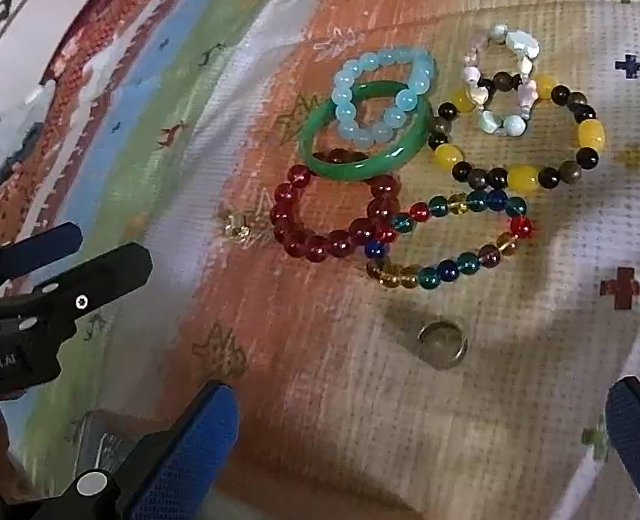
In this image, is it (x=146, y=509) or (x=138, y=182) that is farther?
(x=138, y=182)

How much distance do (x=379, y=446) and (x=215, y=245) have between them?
157 mm

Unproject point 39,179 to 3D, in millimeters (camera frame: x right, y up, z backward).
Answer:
(-397, 106, -548)

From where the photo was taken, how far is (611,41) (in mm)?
180

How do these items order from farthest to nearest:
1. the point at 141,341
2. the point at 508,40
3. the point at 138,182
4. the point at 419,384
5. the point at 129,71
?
1. the point at 129,71
2. the point at 138,182
3. the point at 141,341
4. the point at 508,40
5. the point at 419,384

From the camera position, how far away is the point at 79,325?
1.107 ft

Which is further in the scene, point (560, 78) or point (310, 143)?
point (310, 143)

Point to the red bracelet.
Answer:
(330, 213)

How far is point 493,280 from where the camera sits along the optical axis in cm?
17.7

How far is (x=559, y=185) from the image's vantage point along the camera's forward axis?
0.176m

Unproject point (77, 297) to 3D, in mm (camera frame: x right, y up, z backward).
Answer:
(-90, -13, -152)

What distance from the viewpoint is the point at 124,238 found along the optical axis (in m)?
0.344

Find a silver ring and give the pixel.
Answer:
(442,345)

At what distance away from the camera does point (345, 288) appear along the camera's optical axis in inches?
8.51

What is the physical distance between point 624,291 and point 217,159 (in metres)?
0.260

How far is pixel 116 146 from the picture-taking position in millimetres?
426

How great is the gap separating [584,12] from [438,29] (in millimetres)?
89

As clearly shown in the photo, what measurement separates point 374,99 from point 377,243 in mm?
95

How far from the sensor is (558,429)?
5.43 inches
